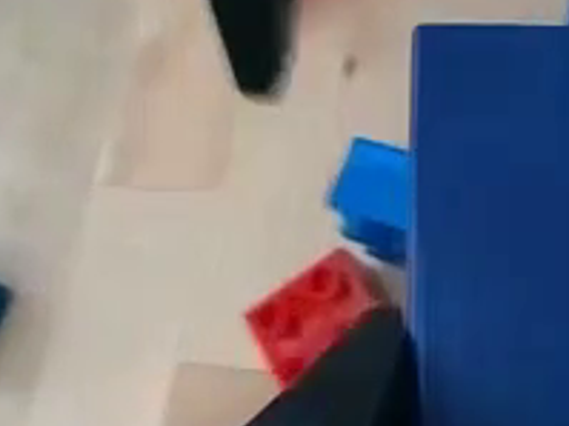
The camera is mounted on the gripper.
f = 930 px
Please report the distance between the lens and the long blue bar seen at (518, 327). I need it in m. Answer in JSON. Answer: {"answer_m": 0.096}
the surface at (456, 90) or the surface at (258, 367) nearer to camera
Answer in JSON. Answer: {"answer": "surface at (456, 90)"}
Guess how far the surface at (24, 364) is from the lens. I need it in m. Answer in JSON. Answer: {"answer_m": 0.293}
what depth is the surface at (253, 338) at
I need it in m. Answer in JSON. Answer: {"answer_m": 0.261}
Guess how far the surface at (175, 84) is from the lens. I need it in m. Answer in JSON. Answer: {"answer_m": 0.304}
